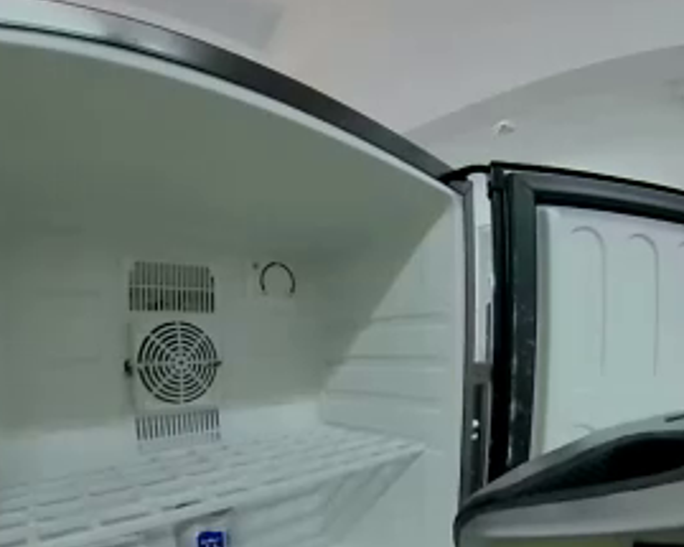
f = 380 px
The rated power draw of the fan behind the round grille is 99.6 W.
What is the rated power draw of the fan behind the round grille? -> The fan's rated power draw is 99.6 W.
Which is farther out, the point at 614,186 or the point at 13,431? -> The point at 614,186.
From this vantage point, how far off is the point at 634,125? -> 147.5 centimetres.
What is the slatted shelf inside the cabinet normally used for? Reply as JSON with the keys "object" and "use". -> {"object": "slatted shelf", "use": "holding items stored inside the cabinet"}
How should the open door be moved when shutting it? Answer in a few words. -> Swing it gently on its hinge.
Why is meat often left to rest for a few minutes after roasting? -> Resting lets the juices settle back into the meat, so less is lost when it is carved.
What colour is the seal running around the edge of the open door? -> The door seal is black or dark grey.
